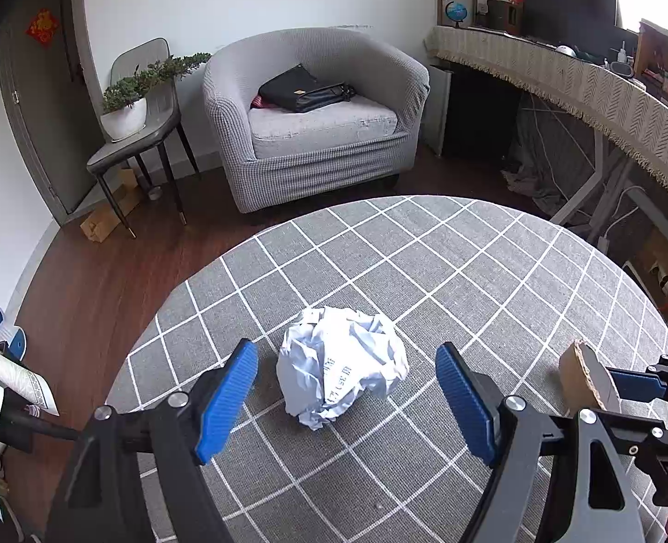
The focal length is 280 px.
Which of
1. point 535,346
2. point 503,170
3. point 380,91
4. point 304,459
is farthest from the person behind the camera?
point 503,170

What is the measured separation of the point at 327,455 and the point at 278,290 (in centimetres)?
10.7

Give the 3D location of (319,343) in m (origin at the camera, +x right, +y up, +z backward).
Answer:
(-0.006, -0.031, -0.120)

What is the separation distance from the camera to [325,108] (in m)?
0.869

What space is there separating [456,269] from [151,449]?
19.8cm

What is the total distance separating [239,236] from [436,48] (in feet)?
4.323

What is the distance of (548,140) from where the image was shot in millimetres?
978

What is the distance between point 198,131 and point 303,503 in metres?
1.529

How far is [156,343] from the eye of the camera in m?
0.160

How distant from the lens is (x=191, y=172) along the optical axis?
1.374 m

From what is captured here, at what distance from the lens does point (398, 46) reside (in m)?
1.057

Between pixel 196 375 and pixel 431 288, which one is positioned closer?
pixel 196 375

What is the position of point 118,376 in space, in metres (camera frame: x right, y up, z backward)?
(-0.149, -0.072, -0.142)

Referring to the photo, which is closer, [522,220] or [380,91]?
[522,220]

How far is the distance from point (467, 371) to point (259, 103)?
1.175m

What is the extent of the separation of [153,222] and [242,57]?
0.842m

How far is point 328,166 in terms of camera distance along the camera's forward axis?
0.877 metres

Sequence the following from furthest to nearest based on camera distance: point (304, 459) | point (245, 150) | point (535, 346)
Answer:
point (245, 150) → point (535, 346) → point (304, 459)

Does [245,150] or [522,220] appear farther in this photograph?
[245,150]

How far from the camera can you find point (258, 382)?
14.4 centimetres

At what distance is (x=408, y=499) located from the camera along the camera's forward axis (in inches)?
3.88

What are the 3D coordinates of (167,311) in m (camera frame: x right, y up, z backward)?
(-0.119, -0.029, -0.175)

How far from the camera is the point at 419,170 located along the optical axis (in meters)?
1.239
